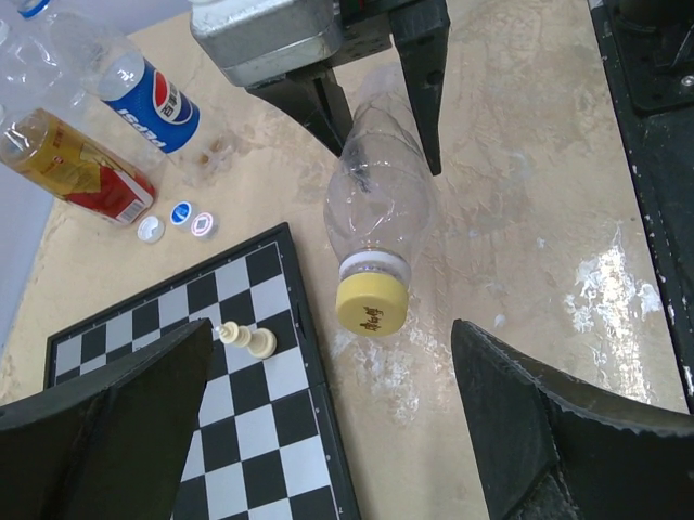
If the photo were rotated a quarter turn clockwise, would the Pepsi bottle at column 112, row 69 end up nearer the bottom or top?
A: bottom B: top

B: top

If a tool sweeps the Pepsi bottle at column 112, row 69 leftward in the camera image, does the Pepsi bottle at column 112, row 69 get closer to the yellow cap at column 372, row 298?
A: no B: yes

A: no

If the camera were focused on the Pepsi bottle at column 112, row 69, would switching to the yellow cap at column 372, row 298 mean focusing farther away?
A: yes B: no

B: no

